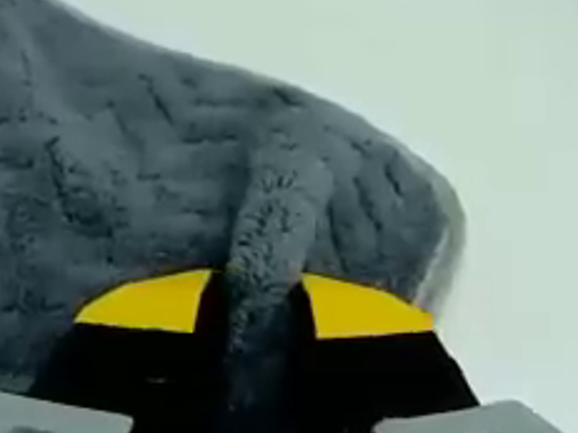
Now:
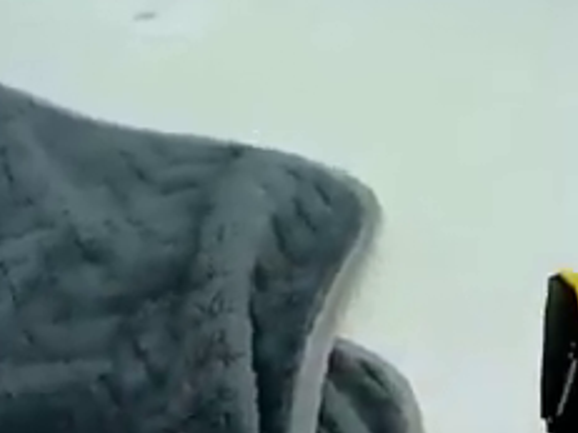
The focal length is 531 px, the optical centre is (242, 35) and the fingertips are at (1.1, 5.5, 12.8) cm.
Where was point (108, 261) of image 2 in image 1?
[103, 230]
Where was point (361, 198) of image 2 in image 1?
[440, 197]
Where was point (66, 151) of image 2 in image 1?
[66, 60]
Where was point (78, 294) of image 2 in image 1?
[54, 275]
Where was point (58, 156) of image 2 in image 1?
[55, 65]
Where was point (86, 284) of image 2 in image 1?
[67, 262]
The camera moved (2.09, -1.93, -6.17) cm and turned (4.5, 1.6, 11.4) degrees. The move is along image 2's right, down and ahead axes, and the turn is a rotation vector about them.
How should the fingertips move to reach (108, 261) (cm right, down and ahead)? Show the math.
In image 1: (103, 230)
Lens distortion: too large to triangulate
Depth ~ 18.6 cm
Right of the camera ~ -5.1 cm
Down from the camera ~ 8.7 cm
From the fingertips = (right, down, depth) - fingertips = (-5.1, 8.7, 18.6) - (1.1, 5.5, 12.8) = (-6.2, 3.2, 5.8) cm
Between the fingers? no
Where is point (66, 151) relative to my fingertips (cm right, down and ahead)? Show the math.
In image 1: (66, 60)
Lens distortion: too large to triangulate
Depth ~ 24.7 cm
Right of the camera ~ -8.7 cm
Down from the camera ~ 5.7 cm
From the fingertips = (right, down, depth) - fingertips = (-8.7, 5.7, 24.7) - (1.1, 5.5, 12.8) = (-9.8, 0.2, 11.9) cm
Between the fingers? no
